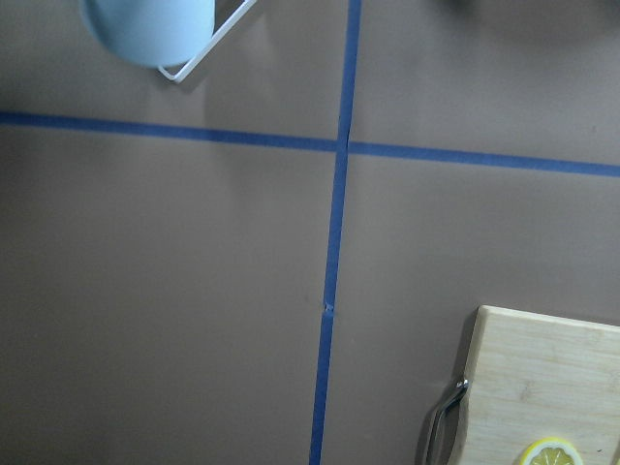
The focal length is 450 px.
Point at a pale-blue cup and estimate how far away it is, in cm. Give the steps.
Location: (151, 30)
Edges: (94, 34), (212, 34)
Size in pixels = 212 - 94 = 118 px
Real size ≈ 6.5 cm
Distance from the camera = focal length × real size / size in pixels = 450 × 6.5 / 118 = 24.8 cm
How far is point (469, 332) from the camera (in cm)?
38.4
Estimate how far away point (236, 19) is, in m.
0.351
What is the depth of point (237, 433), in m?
0.388
